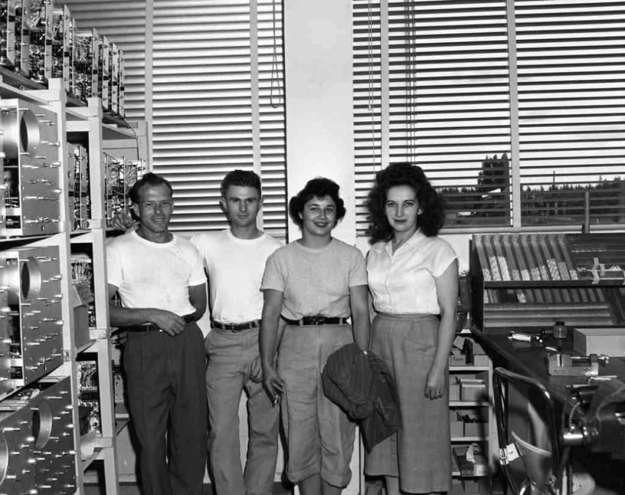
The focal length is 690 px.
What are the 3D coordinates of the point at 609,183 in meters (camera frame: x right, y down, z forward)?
(1.78, -0.38, 4.15)

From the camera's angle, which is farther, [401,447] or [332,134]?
[332,134]

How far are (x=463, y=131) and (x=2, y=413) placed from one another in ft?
9.84

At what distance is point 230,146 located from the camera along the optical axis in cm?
421

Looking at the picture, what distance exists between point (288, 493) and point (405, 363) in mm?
1339

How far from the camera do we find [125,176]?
3.70m

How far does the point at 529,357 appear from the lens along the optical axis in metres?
2.99

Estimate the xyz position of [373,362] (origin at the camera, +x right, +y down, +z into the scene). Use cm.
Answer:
(27, 51, 309)

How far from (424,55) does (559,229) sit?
4.32ft

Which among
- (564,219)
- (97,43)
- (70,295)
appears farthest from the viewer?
(564,219)

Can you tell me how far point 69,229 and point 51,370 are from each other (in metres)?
0.57

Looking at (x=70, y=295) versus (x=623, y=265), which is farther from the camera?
(x=623, y=265)

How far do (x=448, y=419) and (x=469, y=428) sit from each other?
0.70 metres

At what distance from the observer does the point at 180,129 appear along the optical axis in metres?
4.21

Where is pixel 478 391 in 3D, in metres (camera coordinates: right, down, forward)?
(0.90, 0.79, 3.77)

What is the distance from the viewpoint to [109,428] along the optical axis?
3.25 m

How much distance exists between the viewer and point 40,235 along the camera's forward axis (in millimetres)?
2504

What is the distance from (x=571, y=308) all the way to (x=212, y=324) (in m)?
1.90

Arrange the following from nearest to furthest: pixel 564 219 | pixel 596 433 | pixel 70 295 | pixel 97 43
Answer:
pixel 596 433, pixel 70 295, pixel 97 43, pixel 564 219

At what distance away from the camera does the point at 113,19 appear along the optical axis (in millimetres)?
4250

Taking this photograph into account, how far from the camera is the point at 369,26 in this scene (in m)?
4.21

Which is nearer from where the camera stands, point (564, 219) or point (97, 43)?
point (97, 43)

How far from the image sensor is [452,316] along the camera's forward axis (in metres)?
3.05
